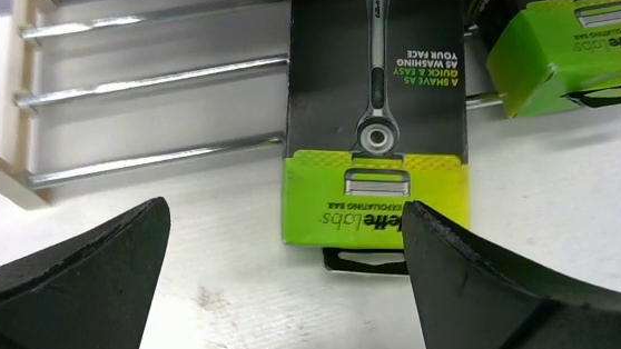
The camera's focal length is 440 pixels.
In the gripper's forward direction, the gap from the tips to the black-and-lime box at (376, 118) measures 8.3cm.
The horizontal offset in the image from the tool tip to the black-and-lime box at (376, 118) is 4.4cm to the right.
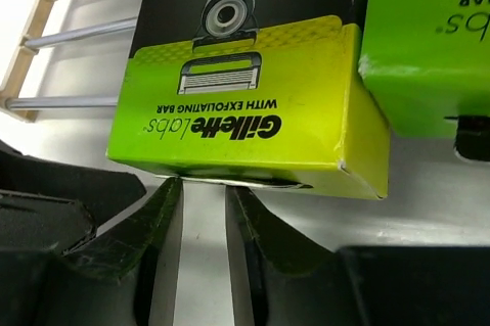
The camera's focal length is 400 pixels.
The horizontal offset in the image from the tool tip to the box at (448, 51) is 6.5cm to the right.
